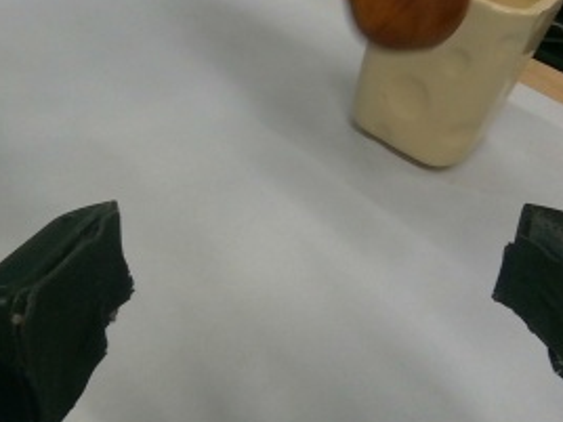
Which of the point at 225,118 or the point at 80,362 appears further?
the point at 225,118

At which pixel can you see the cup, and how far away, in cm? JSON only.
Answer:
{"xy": [454, 66], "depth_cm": 24.4}

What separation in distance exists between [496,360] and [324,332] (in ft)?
0.27

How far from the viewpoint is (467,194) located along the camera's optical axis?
0.29m

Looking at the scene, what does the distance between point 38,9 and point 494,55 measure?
0.37 metres

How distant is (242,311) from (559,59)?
1.93m

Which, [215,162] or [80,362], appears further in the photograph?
[215,162]

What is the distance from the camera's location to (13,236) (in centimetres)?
23.3

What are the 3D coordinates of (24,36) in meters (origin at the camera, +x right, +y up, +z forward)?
(-0.207, 0.140, 0.356)

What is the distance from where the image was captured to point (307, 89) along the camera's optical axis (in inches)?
13.71

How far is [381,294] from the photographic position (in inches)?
9.26

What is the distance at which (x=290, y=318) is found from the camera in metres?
0.22

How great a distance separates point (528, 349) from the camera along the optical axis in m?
0.22

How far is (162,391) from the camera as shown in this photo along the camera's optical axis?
192mm

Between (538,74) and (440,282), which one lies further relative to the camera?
(538,74)

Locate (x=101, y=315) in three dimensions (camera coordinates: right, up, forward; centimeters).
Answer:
(-3.2, -1.9, 8.1)

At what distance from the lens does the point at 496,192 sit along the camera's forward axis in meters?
0.29

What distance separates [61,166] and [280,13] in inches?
10.24
